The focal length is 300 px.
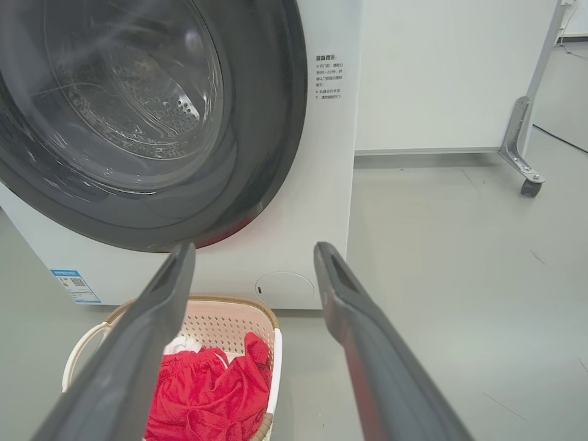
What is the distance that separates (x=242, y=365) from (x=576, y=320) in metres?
0.643

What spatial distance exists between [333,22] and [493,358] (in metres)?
0.587

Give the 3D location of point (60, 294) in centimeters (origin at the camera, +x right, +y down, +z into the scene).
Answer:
(-60.5, 19.2, 71.8)

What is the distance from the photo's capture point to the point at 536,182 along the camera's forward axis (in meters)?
0.937

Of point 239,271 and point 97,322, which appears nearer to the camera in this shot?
point 239,271

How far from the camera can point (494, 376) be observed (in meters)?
0.517

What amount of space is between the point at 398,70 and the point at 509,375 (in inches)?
32.17

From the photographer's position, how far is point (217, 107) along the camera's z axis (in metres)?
0.392

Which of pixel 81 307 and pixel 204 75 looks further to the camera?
pixel 81 307

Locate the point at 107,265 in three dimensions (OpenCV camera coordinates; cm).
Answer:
(-36.3, 8.7, 55.5)

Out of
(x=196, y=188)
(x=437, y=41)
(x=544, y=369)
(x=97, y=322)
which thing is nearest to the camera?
(x=196, y=188)

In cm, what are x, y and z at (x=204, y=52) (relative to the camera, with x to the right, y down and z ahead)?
(-10.7, -19.8, 36.6)

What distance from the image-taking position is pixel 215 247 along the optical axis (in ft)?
1.674

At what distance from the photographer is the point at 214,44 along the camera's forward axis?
13.53 inches

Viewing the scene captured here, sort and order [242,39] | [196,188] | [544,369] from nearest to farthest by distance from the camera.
[242,39]
[196,188]
[544,369]

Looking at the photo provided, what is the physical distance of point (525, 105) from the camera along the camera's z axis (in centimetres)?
99.2

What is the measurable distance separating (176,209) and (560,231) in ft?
3.078

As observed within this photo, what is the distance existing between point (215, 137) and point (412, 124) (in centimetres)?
80.7

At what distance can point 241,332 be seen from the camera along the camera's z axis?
19.41 inches

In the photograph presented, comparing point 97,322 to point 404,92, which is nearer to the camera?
point 97,322

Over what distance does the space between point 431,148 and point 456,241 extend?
0.390 meters

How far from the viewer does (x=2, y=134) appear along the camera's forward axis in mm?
399

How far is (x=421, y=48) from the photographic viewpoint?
0.909 metres
